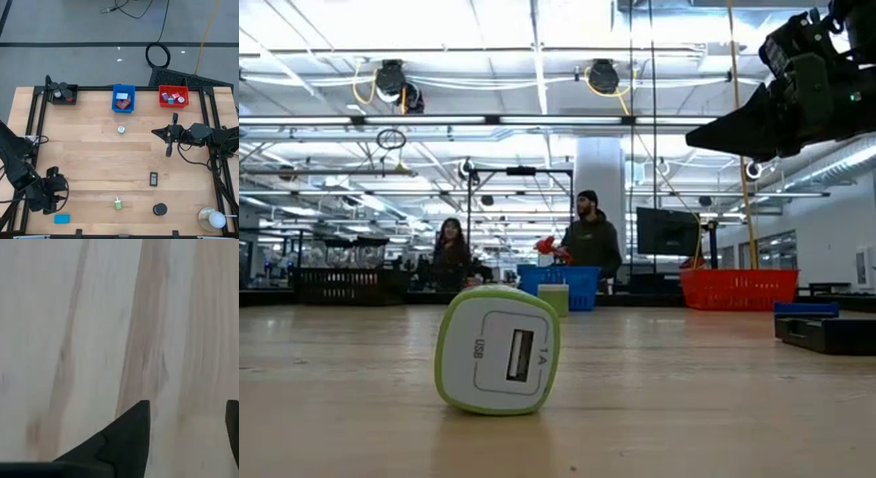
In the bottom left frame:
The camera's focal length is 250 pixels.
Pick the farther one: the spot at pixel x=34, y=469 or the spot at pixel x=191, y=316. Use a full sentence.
In terms of distance to the camera, between the spot at pixel x=34, y=469 and the spot at pixel x=191, y=316 the larger belongs to the spot at pixel x=191, y=316.
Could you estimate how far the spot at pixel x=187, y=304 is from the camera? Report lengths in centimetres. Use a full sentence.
The spot at pixel x=187, y=304 has a depth from the camera of 20.6 centimeters.
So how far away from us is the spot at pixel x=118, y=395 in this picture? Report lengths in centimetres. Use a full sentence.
From the viewpoint of this photo, the spot at pixel x=118, y=395 is 19.1 centimeters away.
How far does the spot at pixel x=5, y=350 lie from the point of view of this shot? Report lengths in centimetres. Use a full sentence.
The spot at pixel x=5, y=350 has a depth from the camera of 19.5 centimeters.
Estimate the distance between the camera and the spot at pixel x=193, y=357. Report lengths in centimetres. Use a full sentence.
The image puts the spot at pixel x=193, y=357 at a depth of 19.8 centimeters.
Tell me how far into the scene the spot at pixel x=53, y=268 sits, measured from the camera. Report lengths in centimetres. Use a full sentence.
As far as I can tell, the spot at pixel x=53, y=268 is 20.8 centimeters from the camera.
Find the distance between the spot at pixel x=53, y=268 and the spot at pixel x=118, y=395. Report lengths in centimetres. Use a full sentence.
Taking depth into account, the spot at pixel x=53, y=268 and the spot at pixel x=118, y=395 are 11.0 centimeters apart.
